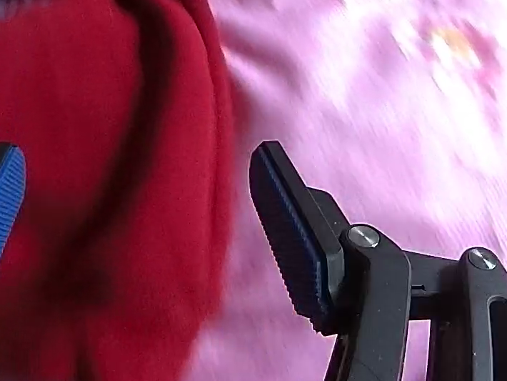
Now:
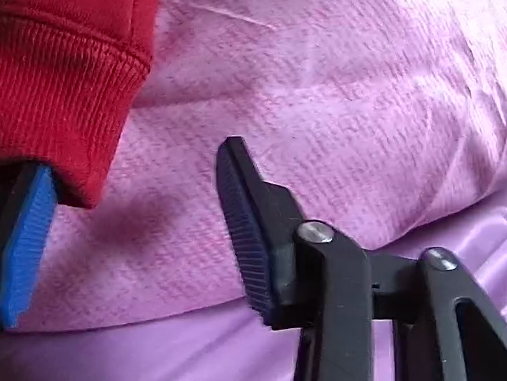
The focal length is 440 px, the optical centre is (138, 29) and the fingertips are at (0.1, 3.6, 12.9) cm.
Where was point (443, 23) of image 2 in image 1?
[477, 229]
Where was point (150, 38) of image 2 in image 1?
[224, 279]
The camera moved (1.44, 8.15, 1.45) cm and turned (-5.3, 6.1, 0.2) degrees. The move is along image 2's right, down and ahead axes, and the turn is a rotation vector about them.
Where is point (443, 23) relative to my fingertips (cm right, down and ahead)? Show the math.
Same point in image 1: (477, 229)
Lens distortion: too large to triangulate
Estimated depth ≈ 15.4 cm
Right of the camera ≈ 12.9 cm
Down from the camera ≈ -0.2 cm
From the fingertips = (right, down, depth) - fingertips = (12.9, -0.2, 15.4) - (0.1, 3.6, 12.9) = (12.8, -3.8, 2.5) cm
If I closed now, would that point be between the fingertips? no
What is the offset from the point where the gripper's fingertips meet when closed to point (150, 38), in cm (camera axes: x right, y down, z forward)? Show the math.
Same point in image 1: (224, 279)
Lens distortion: too large to triangulate
Estimated depth ≈ 14.3 cm
Right of the camera = (x - centre x) · depth / focal length = (150 - 138) · 14.3 / 440 = 0.4 cm
Down from the camera = (y - centre y) · depth / focal length = (38 - 29) · 14.3 / 440 = 0.3 cm
From the fingertips = (right, down, depth) - fingertips = (0.4, 0.3, 14.3) - (0.1, 3.6, 12.9) = (0.3, -3.3, 1.4) cm
If I closed now, would that point be between the fingertips? no
